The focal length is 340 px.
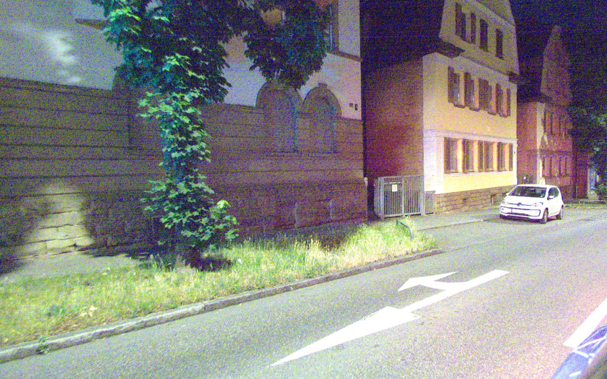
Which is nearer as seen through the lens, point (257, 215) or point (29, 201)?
point (29, 201)

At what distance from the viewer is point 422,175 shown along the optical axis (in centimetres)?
1385

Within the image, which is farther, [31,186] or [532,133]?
[532,133]

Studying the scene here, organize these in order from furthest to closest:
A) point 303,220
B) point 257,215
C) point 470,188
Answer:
point 470,188, point 303,220, point 257,215

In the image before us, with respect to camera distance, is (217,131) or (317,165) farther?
(317,165)

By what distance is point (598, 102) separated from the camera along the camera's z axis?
22334mm

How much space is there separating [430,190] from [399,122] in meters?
3.46

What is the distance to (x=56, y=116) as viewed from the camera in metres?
6.18

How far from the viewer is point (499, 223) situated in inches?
487

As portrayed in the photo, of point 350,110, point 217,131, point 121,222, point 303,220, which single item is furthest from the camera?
point 350,110

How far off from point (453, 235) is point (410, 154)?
671cm

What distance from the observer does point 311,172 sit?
10.0 m

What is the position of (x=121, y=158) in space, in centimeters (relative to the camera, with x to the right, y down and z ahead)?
(-362, -60, 688)

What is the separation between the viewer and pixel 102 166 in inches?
261

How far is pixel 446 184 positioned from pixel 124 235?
12832 millimetres

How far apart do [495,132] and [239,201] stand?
15.7 m

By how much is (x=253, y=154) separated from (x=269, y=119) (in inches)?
43.9

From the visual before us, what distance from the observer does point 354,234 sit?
294 inches

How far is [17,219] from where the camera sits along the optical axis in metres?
5.84

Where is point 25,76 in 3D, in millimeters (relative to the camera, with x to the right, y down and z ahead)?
(-4776, -1864, 5913)

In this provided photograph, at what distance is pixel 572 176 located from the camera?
28125 millimetres

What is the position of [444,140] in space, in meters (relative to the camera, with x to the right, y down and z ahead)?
(6.17, -2.04, 14.77)

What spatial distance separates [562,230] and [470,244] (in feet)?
15.8
